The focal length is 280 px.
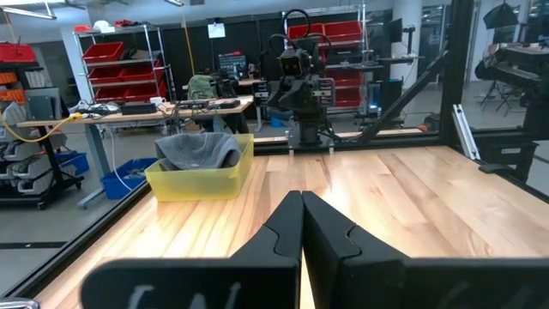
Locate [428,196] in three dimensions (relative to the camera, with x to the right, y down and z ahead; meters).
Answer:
(0.270, 0.071, 0.492)

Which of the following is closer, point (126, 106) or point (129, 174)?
point (126, 106)

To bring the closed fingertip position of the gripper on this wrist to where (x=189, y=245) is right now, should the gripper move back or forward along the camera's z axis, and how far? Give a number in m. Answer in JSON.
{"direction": "forward", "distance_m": 0.308}

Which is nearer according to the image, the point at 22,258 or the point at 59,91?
the point at 22,258

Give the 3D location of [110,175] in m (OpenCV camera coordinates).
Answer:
(-1.657, 0.183, 2.742)

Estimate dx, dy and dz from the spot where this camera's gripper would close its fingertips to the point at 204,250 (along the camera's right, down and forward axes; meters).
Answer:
(-0.115, 0.116, 0.294)

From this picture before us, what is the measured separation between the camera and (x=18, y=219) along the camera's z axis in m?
2.46

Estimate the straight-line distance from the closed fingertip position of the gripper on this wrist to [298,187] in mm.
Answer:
466

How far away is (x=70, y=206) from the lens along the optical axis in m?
2.62

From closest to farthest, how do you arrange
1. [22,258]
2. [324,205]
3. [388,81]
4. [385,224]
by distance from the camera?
1. [324,205]
2. [385,224]
3. [22,258]
4. [388,81]

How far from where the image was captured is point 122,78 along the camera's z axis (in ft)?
13.10

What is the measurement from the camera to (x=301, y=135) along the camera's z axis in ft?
2.51

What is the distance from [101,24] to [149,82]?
41.69 inches

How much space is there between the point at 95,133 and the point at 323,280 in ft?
10.65

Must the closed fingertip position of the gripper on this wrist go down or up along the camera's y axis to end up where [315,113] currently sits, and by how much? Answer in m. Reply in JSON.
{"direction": "up", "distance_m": 0.133}

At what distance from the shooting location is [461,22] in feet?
2.09

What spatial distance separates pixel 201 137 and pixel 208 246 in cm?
29.0

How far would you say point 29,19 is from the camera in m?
4.14

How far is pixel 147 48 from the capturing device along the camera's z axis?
4.05m

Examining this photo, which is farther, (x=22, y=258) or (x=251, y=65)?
(x=251, y=65)

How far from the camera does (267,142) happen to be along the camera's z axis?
0.84 meters

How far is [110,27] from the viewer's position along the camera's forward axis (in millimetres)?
4009

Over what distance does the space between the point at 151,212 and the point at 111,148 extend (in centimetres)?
357.1

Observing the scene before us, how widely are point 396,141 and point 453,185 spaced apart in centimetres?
25.0

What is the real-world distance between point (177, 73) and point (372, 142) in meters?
4.12

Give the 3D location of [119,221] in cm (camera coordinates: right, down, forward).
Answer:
(-28.7, 11.6, 50.3)

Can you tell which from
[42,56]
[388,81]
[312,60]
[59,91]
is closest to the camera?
[312,60]
